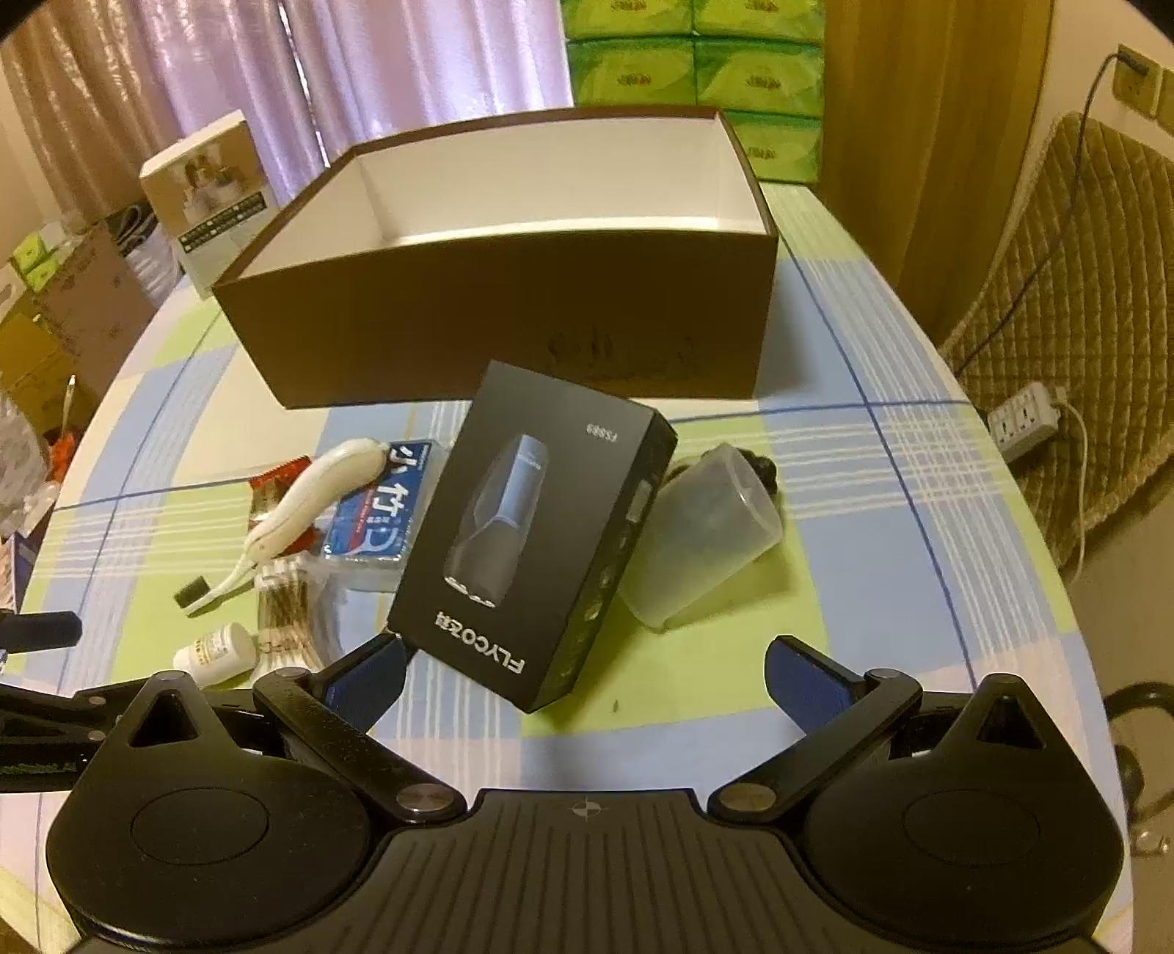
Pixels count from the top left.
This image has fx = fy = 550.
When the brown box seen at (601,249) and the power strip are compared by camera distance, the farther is the power strip.
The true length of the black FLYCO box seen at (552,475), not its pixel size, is 12.4 centimeters.
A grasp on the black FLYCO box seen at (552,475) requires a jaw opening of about 8.5 centimeters.
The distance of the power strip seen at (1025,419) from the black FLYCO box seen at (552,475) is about 69.6 centimeters.
